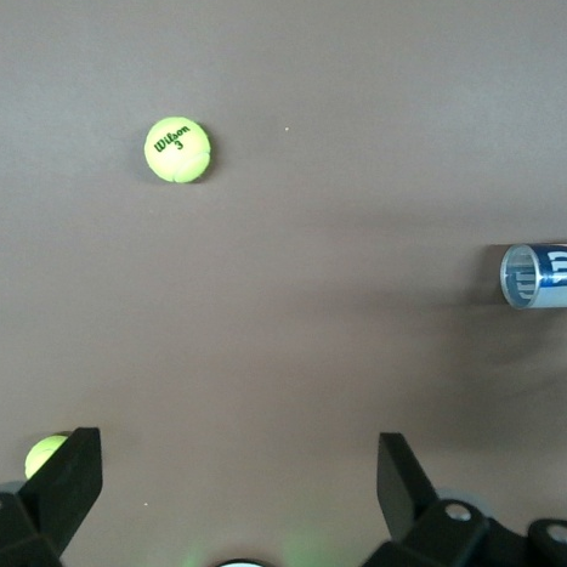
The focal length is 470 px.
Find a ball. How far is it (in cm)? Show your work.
Position in the image: (177, 148)
Opposite edges: (145, 149), (210, 149)
Apparent size = 210 - 145 = 65 px
Actual size ≈ 6.8 cm
Distance = focal length × actual size / apparent size = 470 × 6.8 / 65 = 49.2 cm
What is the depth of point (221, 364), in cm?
60.1
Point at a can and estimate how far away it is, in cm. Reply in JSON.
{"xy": [542, 275], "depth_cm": 51.1}
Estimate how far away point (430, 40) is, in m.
0.52
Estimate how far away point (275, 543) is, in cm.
66.9
